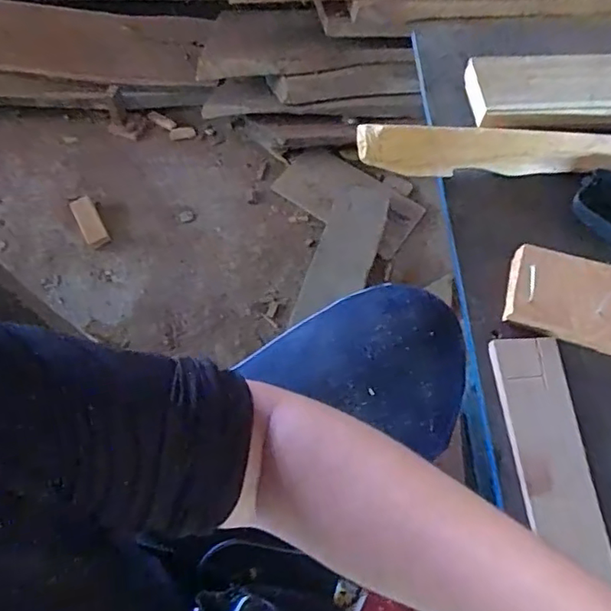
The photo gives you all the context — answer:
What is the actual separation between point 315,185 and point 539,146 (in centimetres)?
94.4

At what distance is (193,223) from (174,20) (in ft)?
2.110

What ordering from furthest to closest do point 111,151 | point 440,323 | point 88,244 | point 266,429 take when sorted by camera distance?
1. point 111,151
2. point 88,244
3. point 440,323
4. point 266,429

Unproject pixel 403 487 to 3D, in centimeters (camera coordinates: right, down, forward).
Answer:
(5.1, 9.4, 29.0)

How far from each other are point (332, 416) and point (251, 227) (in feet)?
3.535

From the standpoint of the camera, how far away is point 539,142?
49.2 cm

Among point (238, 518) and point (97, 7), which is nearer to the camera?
point (238, 518)

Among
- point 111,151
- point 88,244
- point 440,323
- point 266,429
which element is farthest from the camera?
point 111,151

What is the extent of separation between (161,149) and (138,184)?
0.122 m

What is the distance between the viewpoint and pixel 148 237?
1351 millimetres

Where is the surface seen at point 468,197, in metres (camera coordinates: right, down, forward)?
(0.143, -0.094, 0.492)

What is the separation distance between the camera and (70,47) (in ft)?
4.987

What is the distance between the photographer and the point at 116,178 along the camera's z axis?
4.684 feet

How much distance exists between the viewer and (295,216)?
1381 mm

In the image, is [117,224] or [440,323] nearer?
[440,323]

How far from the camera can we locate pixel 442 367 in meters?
0.537

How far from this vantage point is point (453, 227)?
484 millimetres

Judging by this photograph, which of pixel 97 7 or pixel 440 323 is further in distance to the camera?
pixel 97 7

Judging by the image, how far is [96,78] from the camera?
1.499 meters

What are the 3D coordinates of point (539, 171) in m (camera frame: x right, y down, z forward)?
(0.206, -0.118, 0.494)

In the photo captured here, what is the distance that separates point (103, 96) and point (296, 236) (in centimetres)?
65.8

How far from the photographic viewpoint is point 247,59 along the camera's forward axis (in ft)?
4.470

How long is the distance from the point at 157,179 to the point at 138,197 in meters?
0.071
